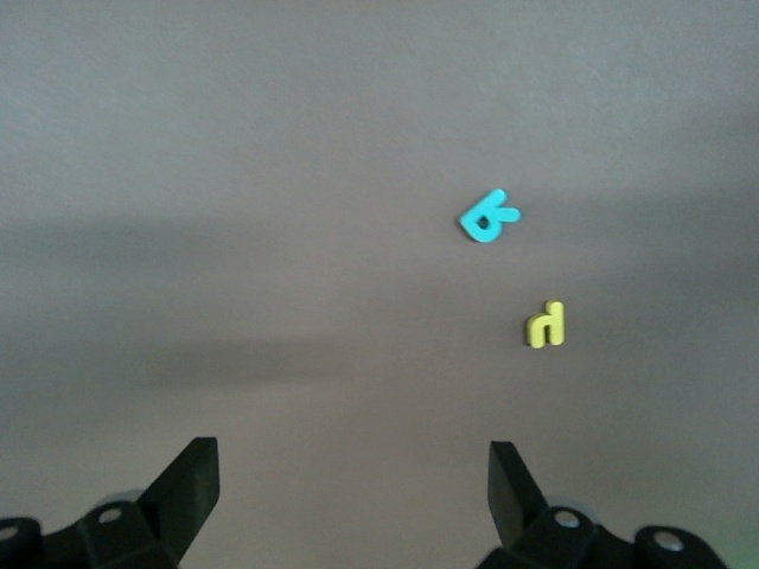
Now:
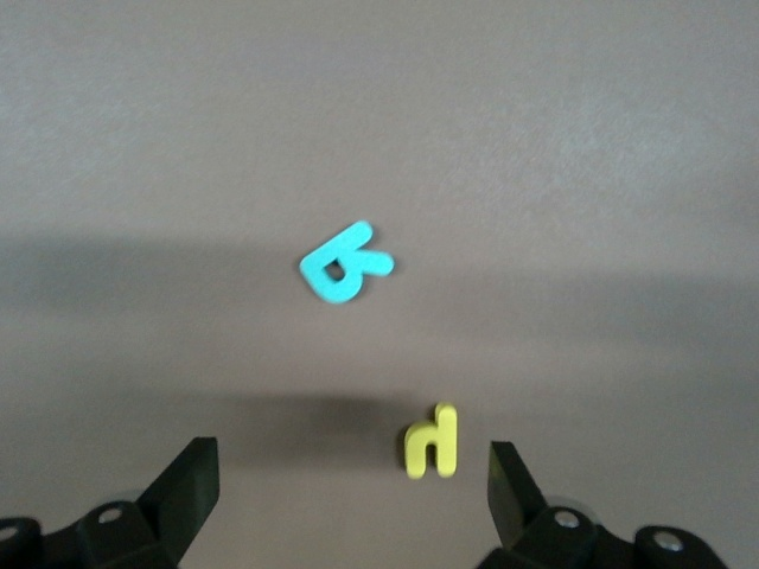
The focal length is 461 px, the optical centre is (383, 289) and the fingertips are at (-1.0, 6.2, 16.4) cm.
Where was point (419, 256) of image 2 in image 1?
[537, 205]
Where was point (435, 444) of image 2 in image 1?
[549, 325]
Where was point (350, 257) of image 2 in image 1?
[491, 213]
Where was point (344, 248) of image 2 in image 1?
[487, 207]
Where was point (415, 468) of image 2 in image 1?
[536, 342]
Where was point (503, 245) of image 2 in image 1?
[595, 188]
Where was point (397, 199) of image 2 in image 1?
[519, 171]
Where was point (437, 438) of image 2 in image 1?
[550, 321]
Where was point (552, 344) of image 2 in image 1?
[632, 249]
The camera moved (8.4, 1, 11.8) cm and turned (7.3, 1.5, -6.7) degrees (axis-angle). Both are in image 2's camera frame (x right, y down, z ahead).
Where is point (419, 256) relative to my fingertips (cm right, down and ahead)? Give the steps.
Match in image 1: (537, 205)
Lens distortion: small
Without the rotation = (537, 205) rotated by (-7.3, -1.5, 6.7) degrees = (527, 282)
Disparity in x = 527 − 419 = 108 px
Pixels from centre = 527 − 383 = 144 px
Depth = (focal length × move right − pixels from centre × move ahead) / disparity = (461 × 8.4 − 144 × 11.8) / 108 = (3872.4 − 1699.2) / 108 = 2173.2 / 108 = 20.1 cm
Right of the camera = (x − centre x) × depth / focal length = (419 − 383) × 20.1 / 461 = 1.6 cm
Down from the camera = (y − centre y) × depth / focal length = (256 − 289) × 20.1 / 461 = -1.4 cm
Offset = (right, down, depth) − fingertips = (1.6, -1.4, 20.1) − (-1.0, 6.2, 16.4) = (2.6, -7.6, 3.7) cm
Between the fingers? no
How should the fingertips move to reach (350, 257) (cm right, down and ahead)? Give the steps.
Match in image 1: (491, 213)
Lens distortion: small
Without the rotation = (491, 213) rotated by (-7.3, -1.5, 6.7) degrees = (482, 285)
Disparity in x = 482 − 350 = 132 px
Pixels from centre = 482 − 383 = 99 px
Depth = (focal length × move right − pixels from centre × move ahead) / disparity = (461 × 8.4 − 99 × 11.8) / 132 = (3872.4 − 1168.2) / 132 = 2704.2 / 132 = 20.5 cm
Right of the camera = (x − centre x) × depth / focal length = (350 − 383) × 20.5 / 461 = -1.5 cm
Down from the camera = (y − centre y) × depth / focal length = (257 − 289) × 20.5 / 461 = -1.4 cm
Offset = (right, down, depth) − fingertips = (-1.5, -1.4, 20.5) − (-1.0, 6.2, 16.4) = (-0.5, -7.6, 4.1) cm
Between the fingers? no
